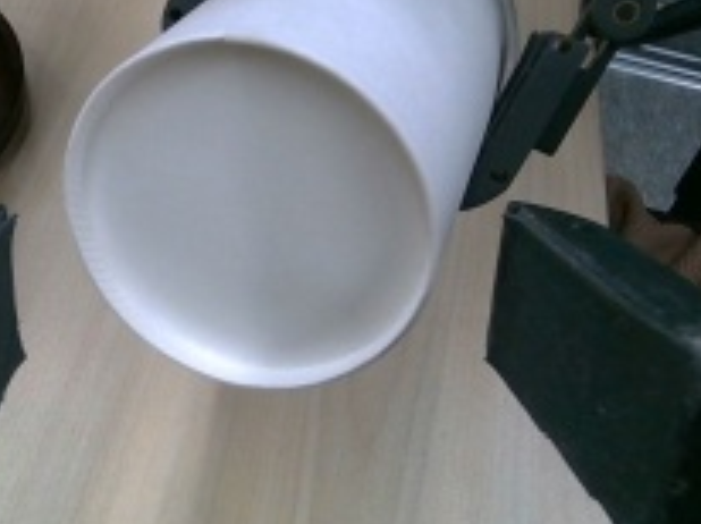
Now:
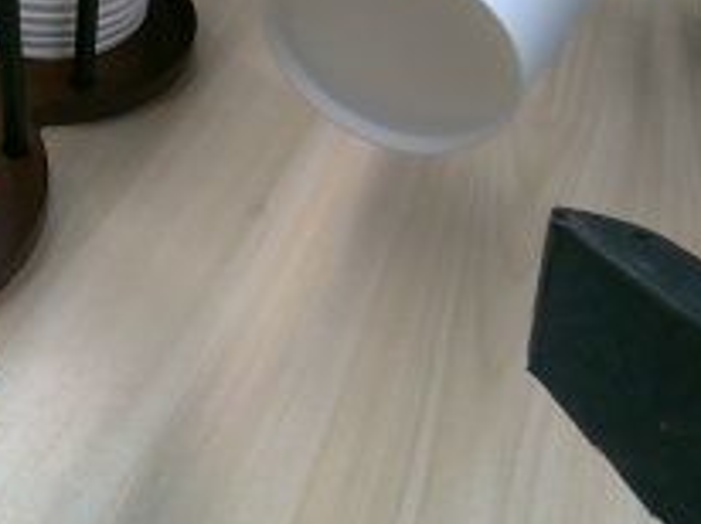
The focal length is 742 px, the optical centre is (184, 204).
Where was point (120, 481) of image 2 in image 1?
out of view
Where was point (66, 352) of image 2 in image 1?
out of view
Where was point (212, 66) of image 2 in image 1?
[50, 110]
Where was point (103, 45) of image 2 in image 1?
out of view
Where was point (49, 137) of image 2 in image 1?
out of view
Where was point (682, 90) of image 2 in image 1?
hidden
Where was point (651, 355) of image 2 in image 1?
on the gripper
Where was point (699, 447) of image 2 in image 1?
on the gripper
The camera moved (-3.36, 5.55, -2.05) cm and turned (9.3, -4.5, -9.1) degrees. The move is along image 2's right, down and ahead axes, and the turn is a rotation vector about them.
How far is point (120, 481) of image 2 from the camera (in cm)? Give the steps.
Same point in image 1: out of view, so can't triangulate
Depth by eye ≈ 16.8 cm
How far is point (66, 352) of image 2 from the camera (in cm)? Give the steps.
Same point in image 1: out of view, so can't triangulate
Depth by eye ≈ 18.9 cm
